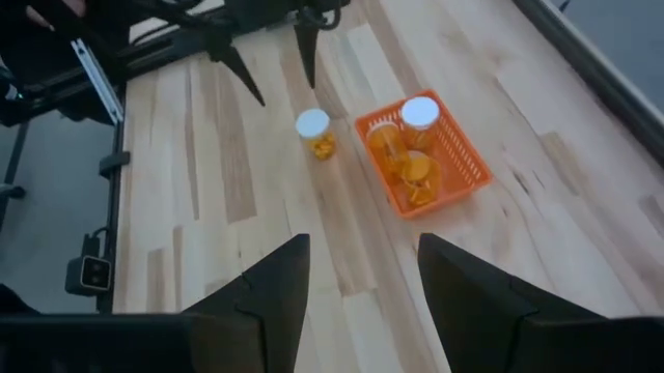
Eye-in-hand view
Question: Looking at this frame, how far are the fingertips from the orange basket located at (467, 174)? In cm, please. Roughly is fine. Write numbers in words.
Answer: thirty-four centimetres

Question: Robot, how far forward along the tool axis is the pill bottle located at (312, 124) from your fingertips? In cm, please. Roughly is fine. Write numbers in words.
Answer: thirty-five centimetres

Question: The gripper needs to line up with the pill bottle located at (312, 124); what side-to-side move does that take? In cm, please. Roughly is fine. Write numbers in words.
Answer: left four centimetres

